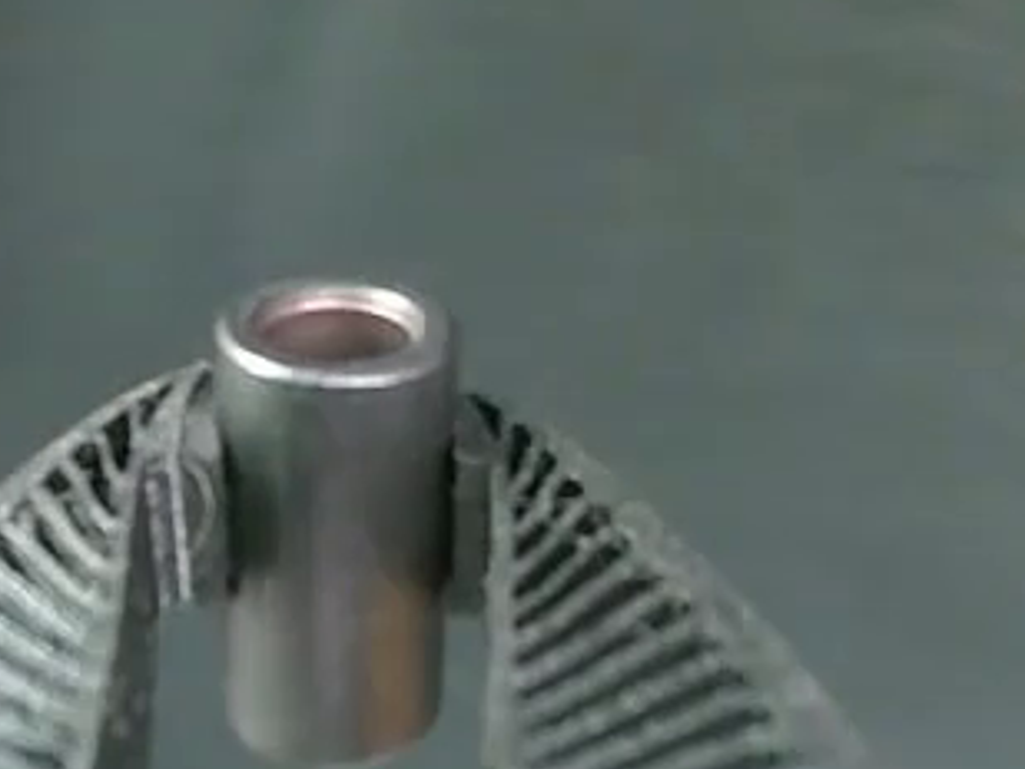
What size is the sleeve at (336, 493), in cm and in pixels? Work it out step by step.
True size: about 4.0 cm
Endpoints: (336, 283), (336, 764)
Size in the image = 764 - 283 = 481 px
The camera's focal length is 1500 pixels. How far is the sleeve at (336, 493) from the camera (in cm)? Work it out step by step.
Distance = focal length * true size / size in the image = 1500 * 4.0 / 481 = 12.5 cm
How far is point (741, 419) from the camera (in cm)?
30.7
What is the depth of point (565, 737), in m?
0.090
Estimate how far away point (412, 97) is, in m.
0.339
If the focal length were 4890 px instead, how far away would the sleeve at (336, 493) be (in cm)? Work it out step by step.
Distance = focal length * true size / size in the image = 4890 * 4.0 / 481 = 40.7 cm
